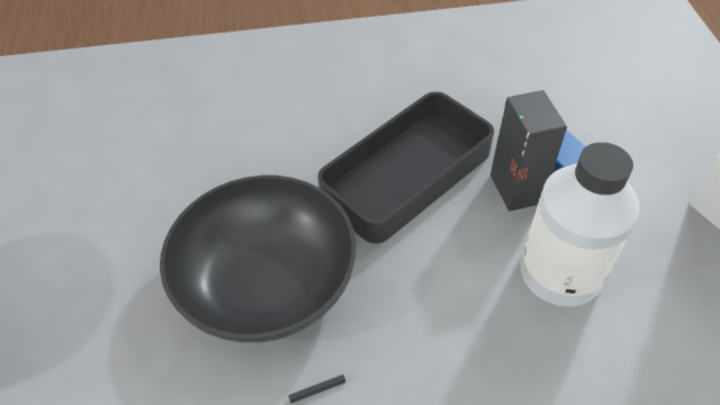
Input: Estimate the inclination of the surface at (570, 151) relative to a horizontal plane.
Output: 0 deg.
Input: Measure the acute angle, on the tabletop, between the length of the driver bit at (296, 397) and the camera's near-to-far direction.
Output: 70 deg.
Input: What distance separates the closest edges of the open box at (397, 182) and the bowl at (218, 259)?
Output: 1.0 cm.
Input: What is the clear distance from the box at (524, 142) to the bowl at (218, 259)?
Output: 12.5 cm.
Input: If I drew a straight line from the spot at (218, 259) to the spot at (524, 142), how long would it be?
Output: 23.2 cm.
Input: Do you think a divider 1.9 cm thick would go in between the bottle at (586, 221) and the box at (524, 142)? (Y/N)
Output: Y.
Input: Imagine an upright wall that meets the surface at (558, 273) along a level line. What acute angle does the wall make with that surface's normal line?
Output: 90 deg.
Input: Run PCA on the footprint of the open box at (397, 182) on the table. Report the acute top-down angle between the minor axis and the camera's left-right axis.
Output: 48 deg.
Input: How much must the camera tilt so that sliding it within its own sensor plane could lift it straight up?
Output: 52 deg.
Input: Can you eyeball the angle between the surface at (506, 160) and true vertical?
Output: 0 deg.
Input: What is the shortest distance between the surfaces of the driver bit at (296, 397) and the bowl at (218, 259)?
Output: 3.5 cm.
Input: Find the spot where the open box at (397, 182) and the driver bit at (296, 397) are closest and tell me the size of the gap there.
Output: 10.6 cm.
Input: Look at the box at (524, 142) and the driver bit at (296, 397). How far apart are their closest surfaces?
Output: 18.2 cm.
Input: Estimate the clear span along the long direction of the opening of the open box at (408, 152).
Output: 13.4 cm.
